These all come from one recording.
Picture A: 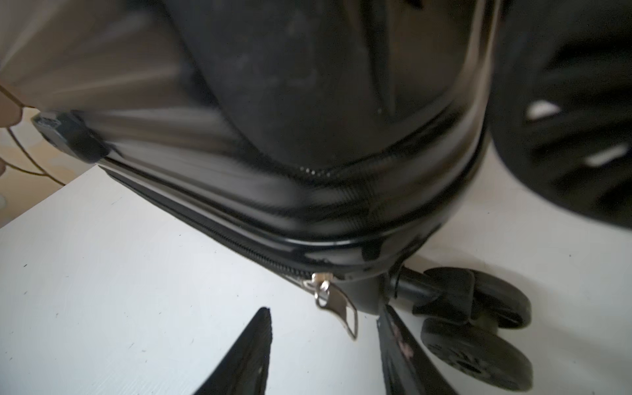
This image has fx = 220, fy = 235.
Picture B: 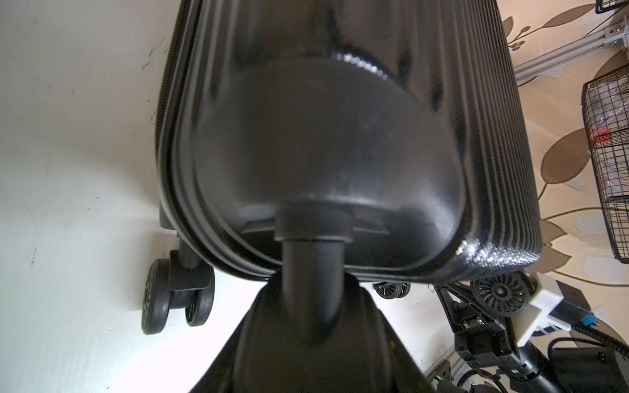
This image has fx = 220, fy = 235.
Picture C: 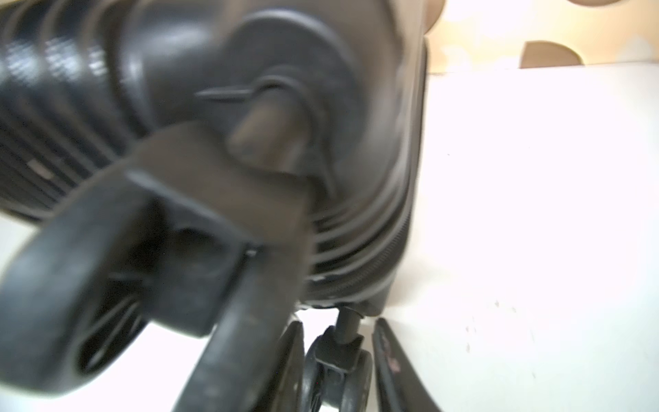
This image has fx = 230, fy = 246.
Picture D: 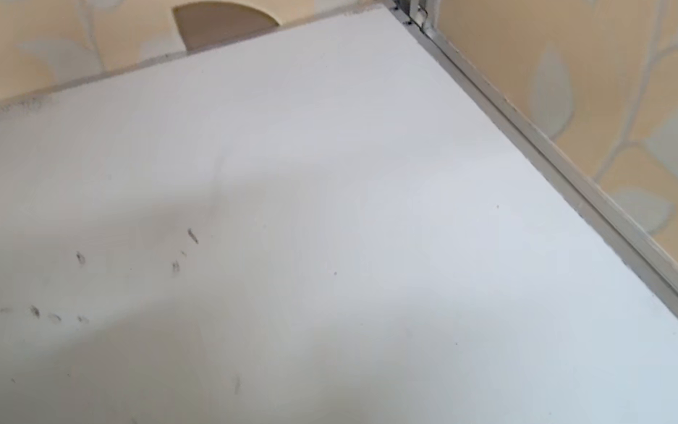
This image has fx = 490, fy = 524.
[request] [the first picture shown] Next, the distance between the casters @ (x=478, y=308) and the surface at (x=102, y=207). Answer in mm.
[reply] The estimated distance from the surface at (x=102, y=207) to the casters @ (x=478, y=308) is 519 millimeters.
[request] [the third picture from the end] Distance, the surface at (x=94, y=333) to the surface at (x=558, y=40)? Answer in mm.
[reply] distance from the surface at (x=94, y=333) to the surface at (x=558, y=40) is roughly 985 millimeters
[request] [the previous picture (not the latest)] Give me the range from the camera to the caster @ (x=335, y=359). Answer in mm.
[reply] The caster @ (x=335, y=359) has a depth from the camera of 152 millimeters.
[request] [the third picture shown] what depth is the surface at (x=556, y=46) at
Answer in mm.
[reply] From where the picture was taken, the surface at (x=556, y=46) is about 396 millimeters away.
